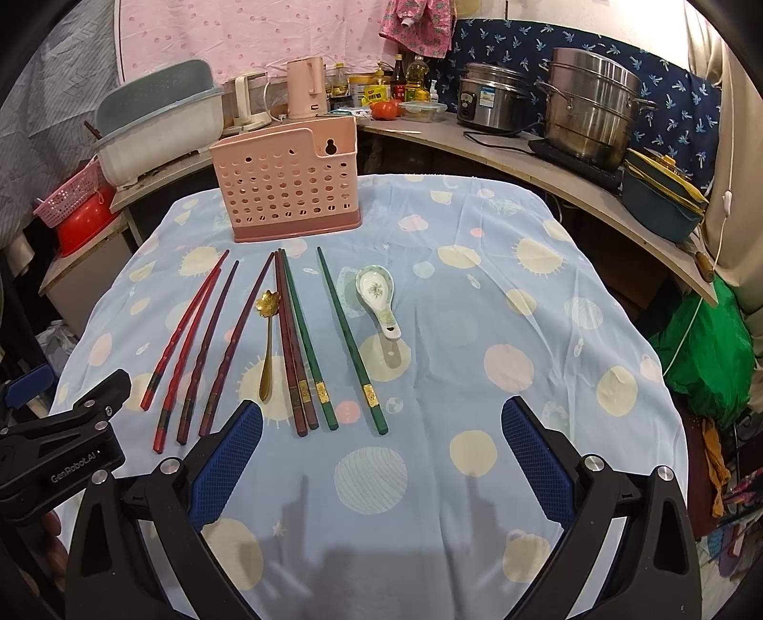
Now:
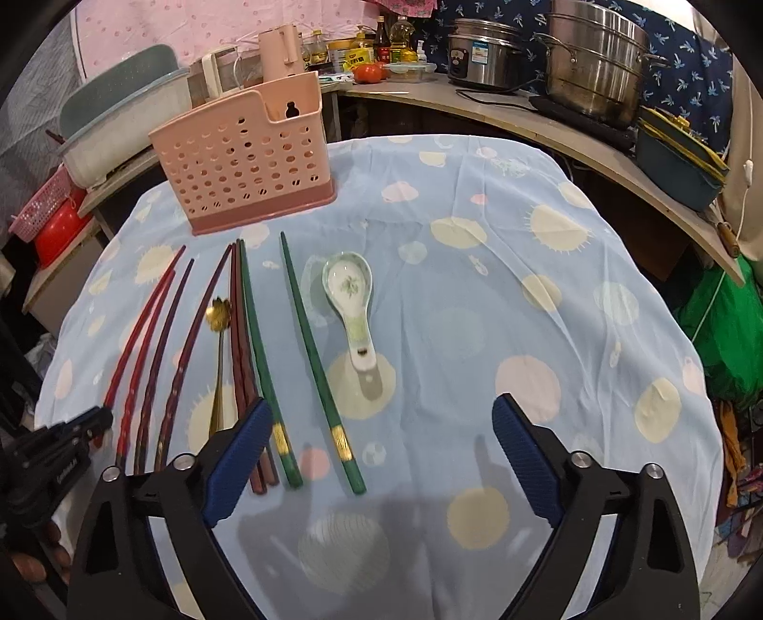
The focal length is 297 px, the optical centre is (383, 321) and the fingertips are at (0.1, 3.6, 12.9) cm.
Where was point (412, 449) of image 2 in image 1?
[423, 403]
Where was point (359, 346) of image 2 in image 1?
[387, 325]
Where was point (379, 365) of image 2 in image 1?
[399, 345]
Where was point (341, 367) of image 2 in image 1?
[370, 345]
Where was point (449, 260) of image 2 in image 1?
[452, 277]
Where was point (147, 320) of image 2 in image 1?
[197, 305]
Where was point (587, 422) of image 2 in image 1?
[554, 393]
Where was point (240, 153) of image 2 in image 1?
[289, 178]
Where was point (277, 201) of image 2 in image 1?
[314, 222]
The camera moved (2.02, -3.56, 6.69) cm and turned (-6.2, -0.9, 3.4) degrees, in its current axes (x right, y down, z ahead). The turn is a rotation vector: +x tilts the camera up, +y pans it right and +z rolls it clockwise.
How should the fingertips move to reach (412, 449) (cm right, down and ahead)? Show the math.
Match in image 1: (423, 403)
Lens distortion: too large to triangulate
Depth by eye ≈ 15.2 cm
Right of the camera ≈ 1.6 cm
Down from the camera ≈ 7.1 cm
From the fingertips = (right, down, depth) - fingertips = (1.6, 7.1, 15.2) - (0.1, 3.6, 12.9) = (1.5, 3.5, 2.3) cm
Between the fingers? no
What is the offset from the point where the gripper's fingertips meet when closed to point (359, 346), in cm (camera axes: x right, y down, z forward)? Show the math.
Match in image 1: (387, 325)
Lens distortion: small
Without the rotation = (387, 325) rotated by (6.2, 0.9, -3.4) degrees = (391, 292)
Parallax in y = 292 - 346 = -54 px
Pixels from centre = 292 - 321 = -29 px
Depth = (focal length * move down - pixels from centre * move ahead) / parallax = (297 * (-3.56) - (-29) * 6.69) / (-54) = (-1057.32 - (-194.01)) / (-54) = -863.31 / (-54) = 16.0 cm
Right of the camera = (x - centre x) * depth / focal length = (359 - 383) * 16.0 / 297 = -1.3 cm
Down from the camera = (y - centre y) * depth / focal length = (346 - 321) * 16.0 / 297 = 1.3 cm
From the fingertips = (right, down, depth) - fingertips = (-1.3, 1.3, 16.0) - (0.1, 3.6, 12.9) = (-1.4, -2.3, 3.1) cm
Between the fingers? no
